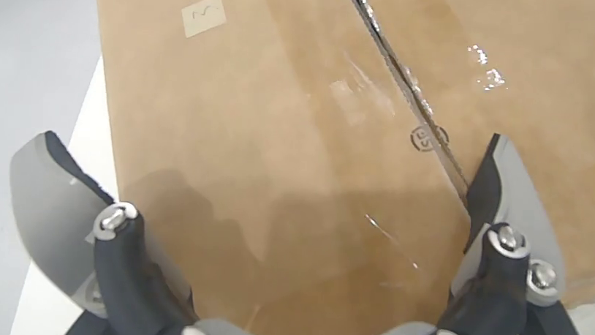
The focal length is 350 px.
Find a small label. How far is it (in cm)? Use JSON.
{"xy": [202, 14], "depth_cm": 16.5}
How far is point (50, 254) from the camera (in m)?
0.07
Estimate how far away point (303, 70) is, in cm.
14.2
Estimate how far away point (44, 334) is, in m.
0.26
